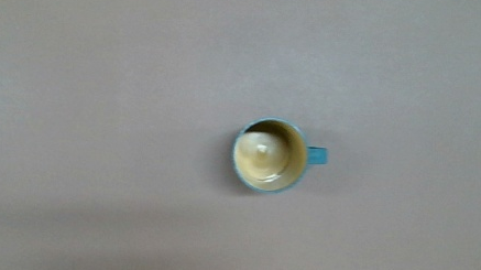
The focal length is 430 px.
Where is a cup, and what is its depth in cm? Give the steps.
Pixel: (272, 154)
Opposite edges: (253, 121), (296, 183)
Size in the image = sqrt((296 - 253)**2 + (183 - 121)**2) = 75 px
Actual size ~ 9.4 cm
Depth = focal length * actual size / size in the image = 430 * 9.4 / 75 = 53.9 cm
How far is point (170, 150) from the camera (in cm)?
55.6
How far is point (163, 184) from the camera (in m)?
0.561
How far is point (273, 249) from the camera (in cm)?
56.3
